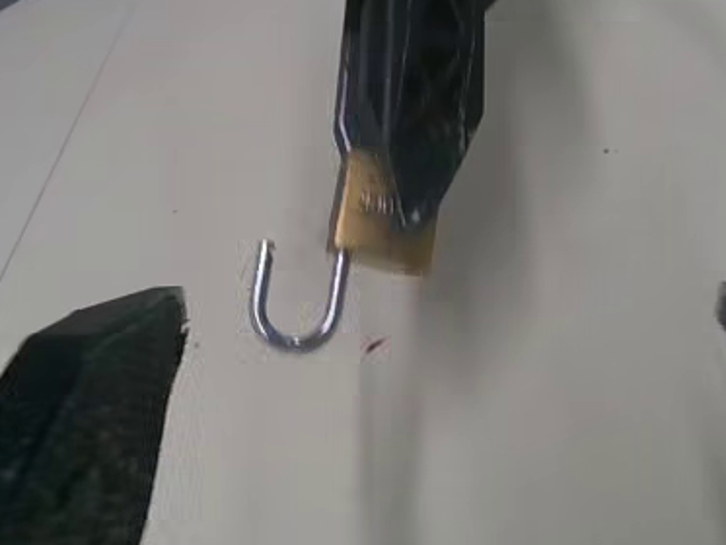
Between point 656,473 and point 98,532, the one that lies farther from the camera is point 656,473.
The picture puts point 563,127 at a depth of 24.0cm.
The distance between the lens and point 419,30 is 15.5cm.
